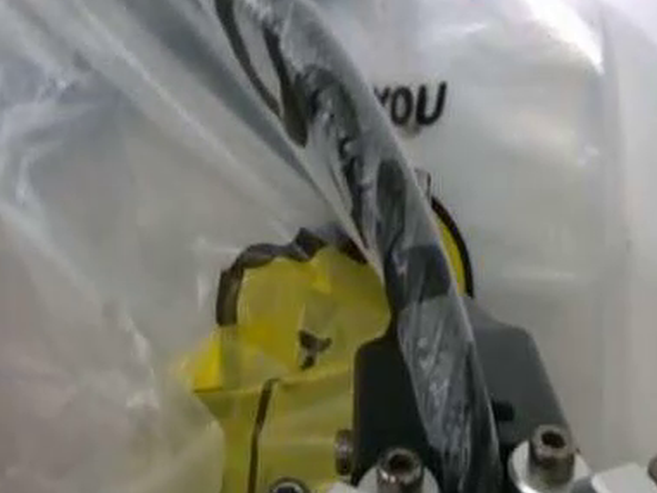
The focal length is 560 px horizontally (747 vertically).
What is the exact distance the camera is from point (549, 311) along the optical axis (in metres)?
0.311

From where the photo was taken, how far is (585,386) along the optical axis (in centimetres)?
31.2

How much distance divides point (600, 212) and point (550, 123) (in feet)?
0.142

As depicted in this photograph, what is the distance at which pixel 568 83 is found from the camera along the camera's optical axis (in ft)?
0.890

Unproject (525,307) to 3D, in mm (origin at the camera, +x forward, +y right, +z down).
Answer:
(319, 115, 27)

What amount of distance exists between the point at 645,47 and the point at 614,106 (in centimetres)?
2.4

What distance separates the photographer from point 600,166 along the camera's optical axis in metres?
0.273

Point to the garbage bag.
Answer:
(168, 242)

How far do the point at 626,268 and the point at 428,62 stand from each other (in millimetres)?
139

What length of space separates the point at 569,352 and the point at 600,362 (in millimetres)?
17

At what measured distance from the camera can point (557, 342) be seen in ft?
1.027

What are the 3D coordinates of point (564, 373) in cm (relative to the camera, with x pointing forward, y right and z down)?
(31.7, 13.9, 5.6)

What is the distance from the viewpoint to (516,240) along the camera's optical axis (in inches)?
12.15

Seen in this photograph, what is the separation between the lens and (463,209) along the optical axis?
12.67 inches

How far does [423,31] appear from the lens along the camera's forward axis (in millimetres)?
306
